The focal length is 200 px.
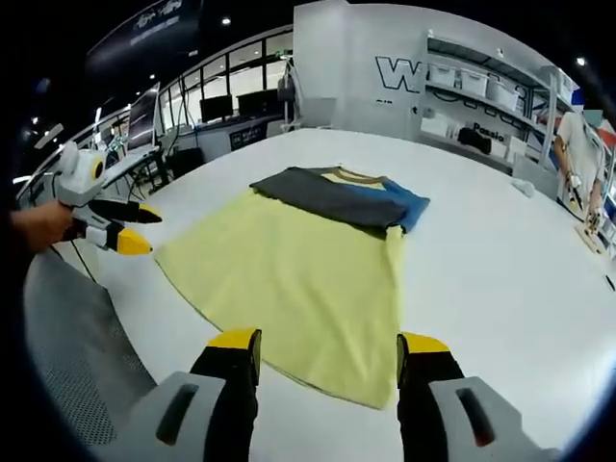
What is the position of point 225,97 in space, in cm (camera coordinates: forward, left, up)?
(217.9, 136.6, 209.8)

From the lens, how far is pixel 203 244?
0.27 meters

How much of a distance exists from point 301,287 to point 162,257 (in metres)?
0.23

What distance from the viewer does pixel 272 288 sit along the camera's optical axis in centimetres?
21.6

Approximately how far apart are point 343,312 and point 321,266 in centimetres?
6.7

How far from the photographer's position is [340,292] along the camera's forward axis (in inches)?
8.28

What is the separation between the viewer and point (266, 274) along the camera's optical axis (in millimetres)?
231

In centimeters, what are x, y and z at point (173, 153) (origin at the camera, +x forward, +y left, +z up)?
(206.8, 200.1, 121.1)

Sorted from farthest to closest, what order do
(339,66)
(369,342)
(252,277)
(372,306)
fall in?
(339,66) → (252,277) → (372,306) → (369,342)

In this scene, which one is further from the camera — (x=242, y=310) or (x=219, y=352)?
(x=242, y=310)

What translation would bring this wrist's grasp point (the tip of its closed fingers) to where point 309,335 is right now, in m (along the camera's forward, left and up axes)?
(0.045, 0.021, -0.030)

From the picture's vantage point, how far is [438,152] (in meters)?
0.76

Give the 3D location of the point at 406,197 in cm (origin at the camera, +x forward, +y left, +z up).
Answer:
(36.1, -16.8, 8.4)

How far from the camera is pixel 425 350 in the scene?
7.4 cm

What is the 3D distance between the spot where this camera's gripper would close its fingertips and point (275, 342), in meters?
0.07

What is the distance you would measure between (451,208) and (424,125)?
1.76 metres

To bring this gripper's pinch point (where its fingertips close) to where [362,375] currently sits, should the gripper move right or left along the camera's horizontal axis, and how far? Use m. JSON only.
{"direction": "right", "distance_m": 0.024}

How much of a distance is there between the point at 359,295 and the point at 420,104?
6.831 feet

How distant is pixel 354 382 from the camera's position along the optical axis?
0.14m

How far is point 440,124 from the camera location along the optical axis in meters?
1.48

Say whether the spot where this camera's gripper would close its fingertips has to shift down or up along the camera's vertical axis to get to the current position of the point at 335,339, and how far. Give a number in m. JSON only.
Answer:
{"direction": "down", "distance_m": 0.033}

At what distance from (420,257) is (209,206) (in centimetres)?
38.9

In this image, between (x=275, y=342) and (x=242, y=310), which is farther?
(x=242, y=310)

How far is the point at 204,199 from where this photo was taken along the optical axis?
0.39 m

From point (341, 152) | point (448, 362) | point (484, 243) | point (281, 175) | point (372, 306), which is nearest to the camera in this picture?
point (448, 362)

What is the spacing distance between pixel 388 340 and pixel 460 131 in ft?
7.11

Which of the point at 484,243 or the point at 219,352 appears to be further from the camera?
the point at 484,243
